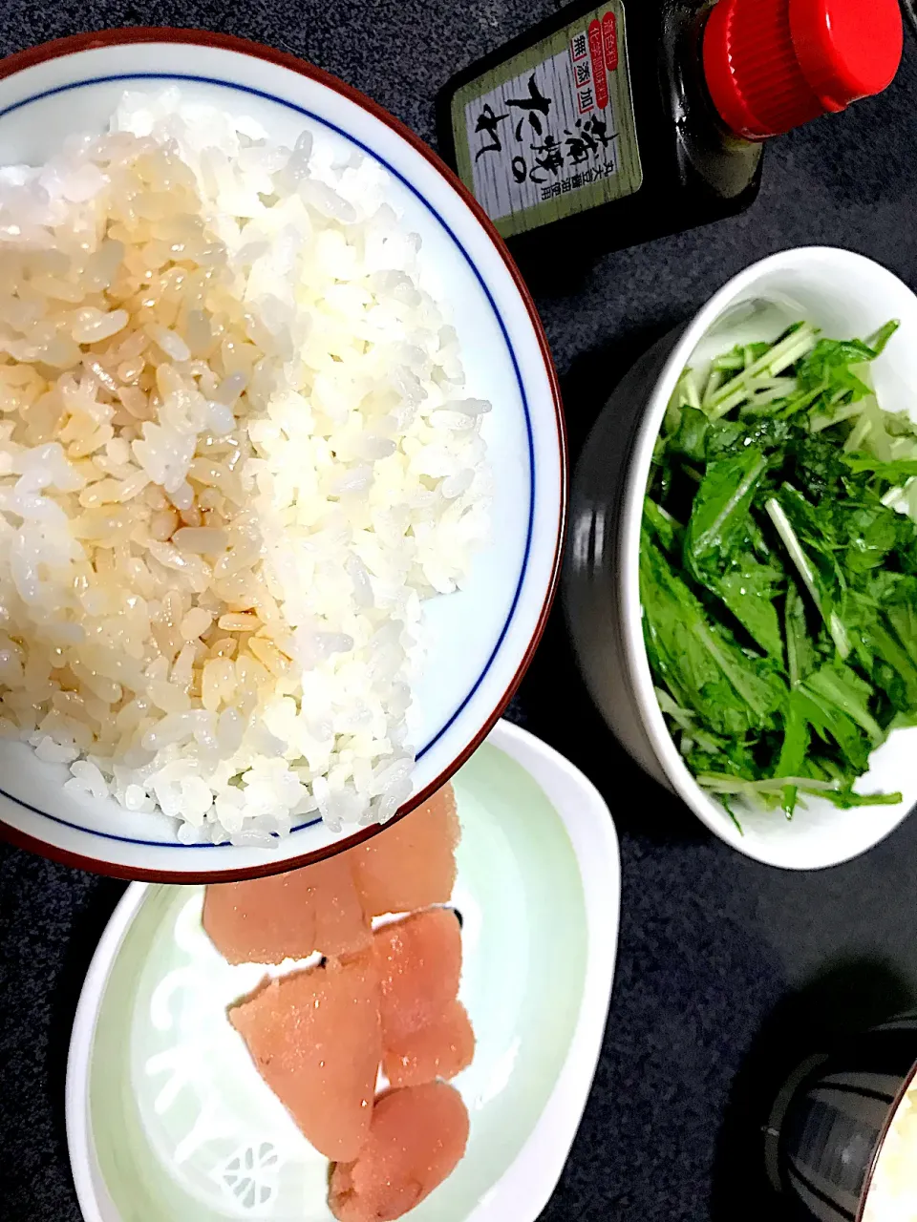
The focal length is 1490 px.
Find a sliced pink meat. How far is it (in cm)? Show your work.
Location: (319, 1048)
Edge pixels: (307, 970), (339, 1159)
Size in pixels = sqrt((339 - 307)^2 + (1159 - 970)^2) = 192 px
Physical size ≈ 4.5 cm
Distance from the camera = focal length * physical size / size in pixels = 1490 * 4.5 / 192 = 34.9 cm
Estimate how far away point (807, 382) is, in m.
0.354
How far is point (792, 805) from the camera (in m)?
0.339
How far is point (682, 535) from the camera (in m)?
0.340
